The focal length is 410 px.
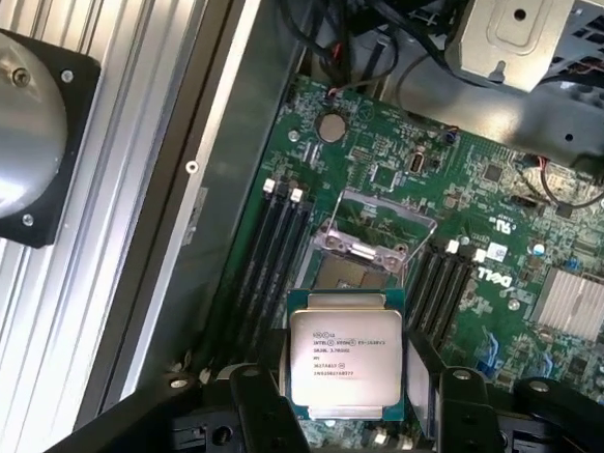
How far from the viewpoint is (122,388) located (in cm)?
15.8

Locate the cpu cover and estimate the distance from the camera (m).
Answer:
(381, 223), 0.298 m

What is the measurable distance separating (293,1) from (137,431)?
0.235m

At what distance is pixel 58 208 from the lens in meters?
0.332

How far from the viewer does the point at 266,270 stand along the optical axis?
30.4 cm

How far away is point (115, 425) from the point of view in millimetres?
84

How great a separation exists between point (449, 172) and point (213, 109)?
0.199m

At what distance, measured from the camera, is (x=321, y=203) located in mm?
300

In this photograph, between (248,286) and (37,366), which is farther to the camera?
(37,366)

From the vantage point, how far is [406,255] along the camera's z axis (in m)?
0.280

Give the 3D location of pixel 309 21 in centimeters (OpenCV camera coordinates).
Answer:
(0.5, -14.9, 29.5)

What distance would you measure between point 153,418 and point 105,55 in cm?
32.3

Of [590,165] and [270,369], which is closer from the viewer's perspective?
[270,369]

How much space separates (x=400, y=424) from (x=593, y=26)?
0.936 feet

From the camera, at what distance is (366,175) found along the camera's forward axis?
297mm

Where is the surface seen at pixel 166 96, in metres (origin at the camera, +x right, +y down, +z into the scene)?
(-0.108, -0.103, 0.327)

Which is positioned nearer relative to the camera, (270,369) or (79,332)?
(270,369)

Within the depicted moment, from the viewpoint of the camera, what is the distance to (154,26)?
0.323 m
